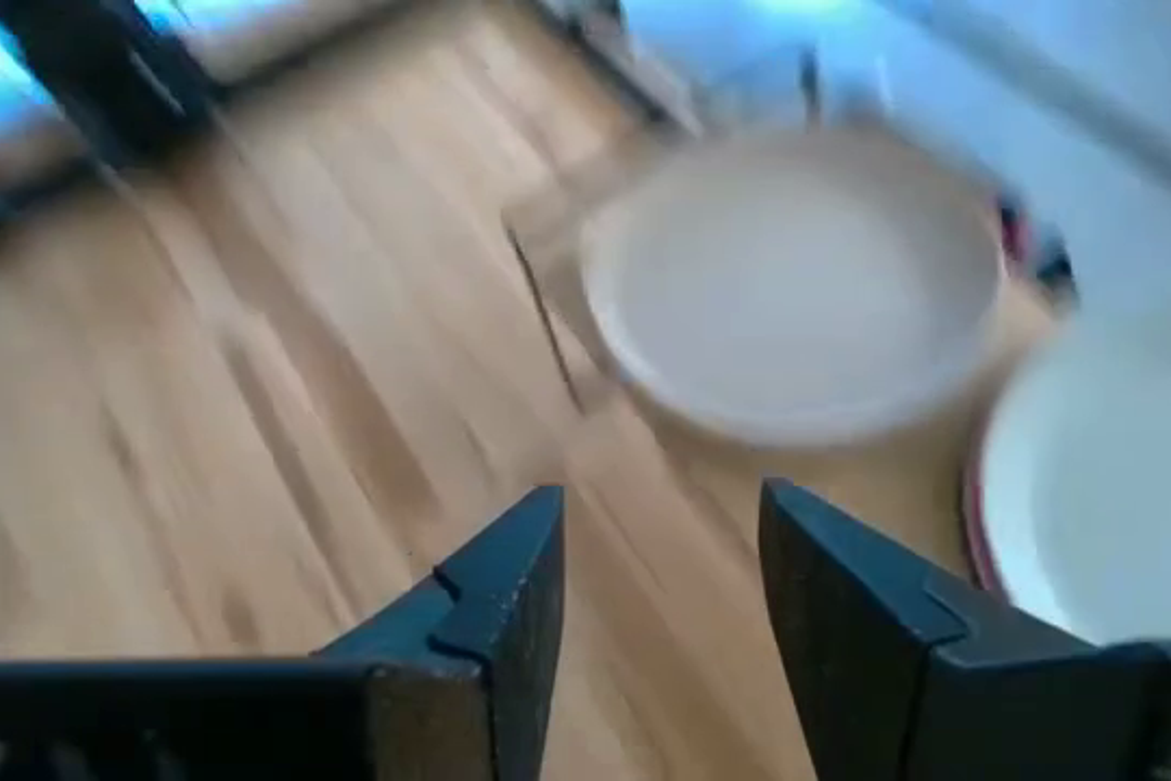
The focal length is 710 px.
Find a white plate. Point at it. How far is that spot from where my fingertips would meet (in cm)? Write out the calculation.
Where the fingertips would meet: pixel (667, 513), depth ≈ 10.9 cm
White plate: pixel (790, 259), depth ≈ 33.9 cm
Ahead = object depth - fingertip depth = 33.9 - 10.9 = 23.0 cm
Right of the fingertips ≈ 8.1 cm
Down from the fingertips ≈ -8.3 cm
Straight-line distance = √(ahead² + right² + down²) = √(23.0² + 8.1² + (-8.3)²) = 25.8 cm
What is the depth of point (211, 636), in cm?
45.8
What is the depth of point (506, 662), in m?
0.062
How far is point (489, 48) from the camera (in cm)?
66.1
